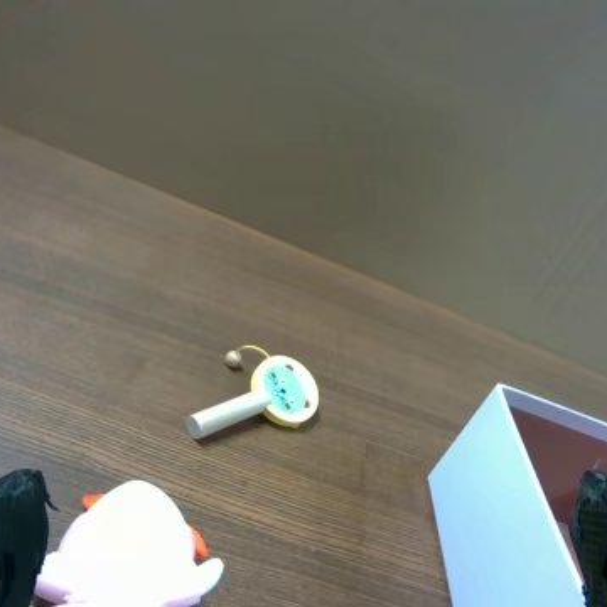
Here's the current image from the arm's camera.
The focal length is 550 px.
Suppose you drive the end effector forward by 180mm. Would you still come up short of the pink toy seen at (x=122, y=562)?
no
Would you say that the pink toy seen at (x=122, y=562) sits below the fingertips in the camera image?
yes
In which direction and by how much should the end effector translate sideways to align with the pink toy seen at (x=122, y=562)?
left by 0.072m
